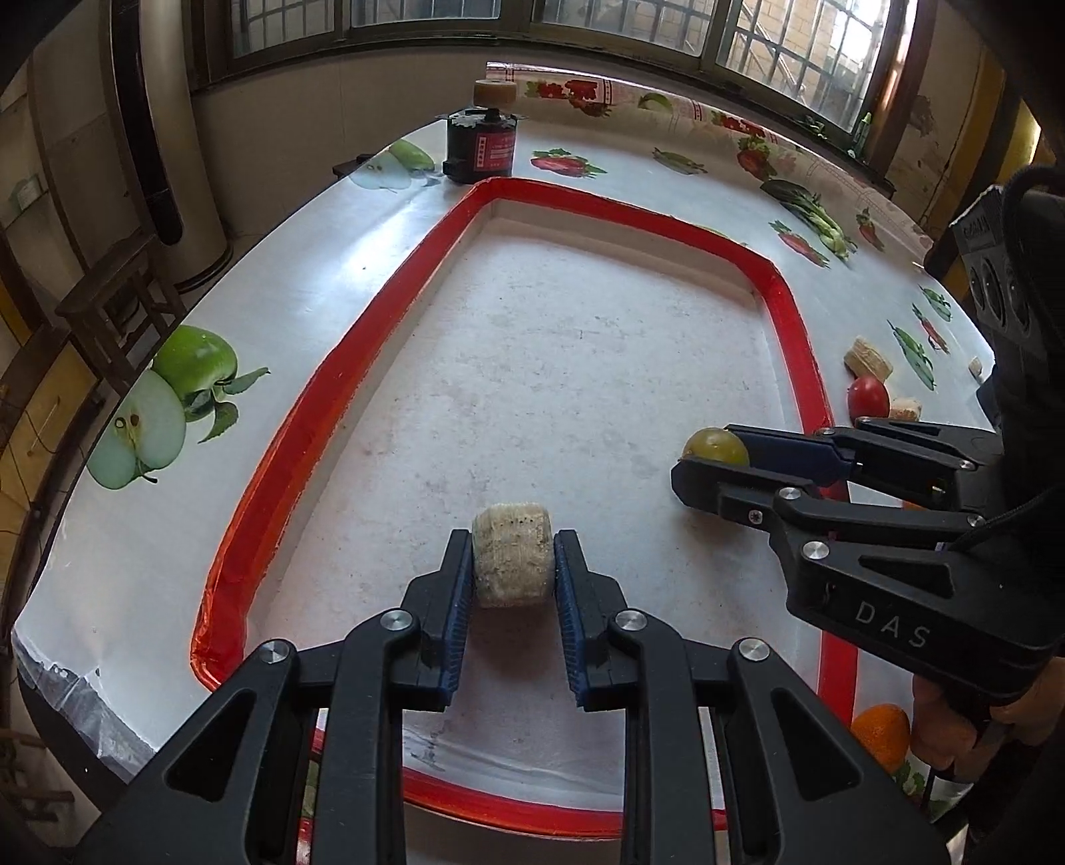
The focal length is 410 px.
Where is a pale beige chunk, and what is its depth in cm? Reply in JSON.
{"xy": [513, 564], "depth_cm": 10.4}
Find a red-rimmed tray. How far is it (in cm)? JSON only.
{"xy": [779, 293], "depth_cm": 20.8}
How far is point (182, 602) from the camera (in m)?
0.103
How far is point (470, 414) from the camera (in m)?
0.160
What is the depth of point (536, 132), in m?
0.406
